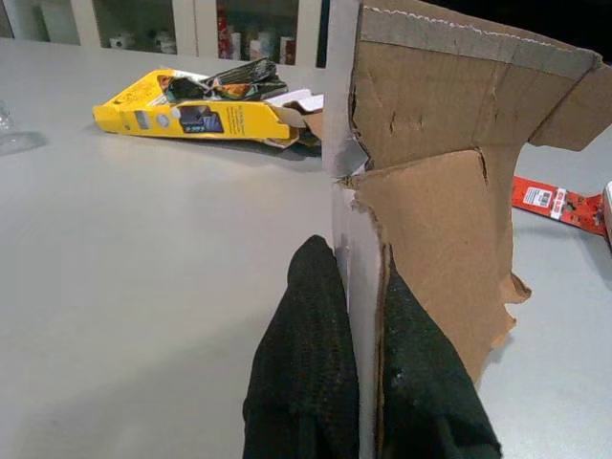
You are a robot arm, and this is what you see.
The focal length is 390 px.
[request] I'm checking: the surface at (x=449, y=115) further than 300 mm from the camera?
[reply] no
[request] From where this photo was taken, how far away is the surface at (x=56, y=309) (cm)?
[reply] I'd say 19.3 cm.
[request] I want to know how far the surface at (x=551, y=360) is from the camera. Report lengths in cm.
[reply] Approximately 19.3 cm.
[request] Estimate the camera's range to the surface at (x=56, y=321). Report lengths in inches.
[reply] Roughly 7.3 in.
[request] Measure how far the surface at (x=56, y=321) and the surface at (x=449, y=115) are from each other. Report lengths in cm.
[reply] Approximately 20.0 cm.
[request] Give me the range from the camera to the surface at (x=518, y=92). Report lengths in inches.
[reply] Roughly 6.6 in.
